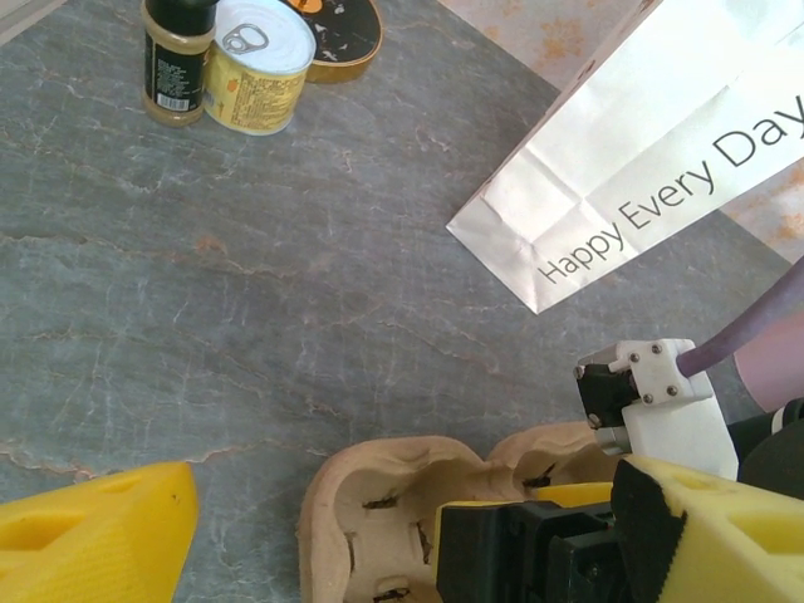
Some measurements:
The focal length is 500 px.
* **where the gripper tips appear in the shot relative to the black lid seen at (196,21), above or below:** Below.
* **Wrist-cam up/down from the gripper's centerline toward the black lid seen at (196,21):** Up.
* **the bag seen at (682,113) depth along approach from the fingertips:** 8.9 inches.
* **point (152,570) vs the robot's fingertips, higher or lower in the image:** Lower.
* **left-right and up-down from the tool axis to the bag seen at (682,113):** 6.1 inches to the right; 1.9 inches up.
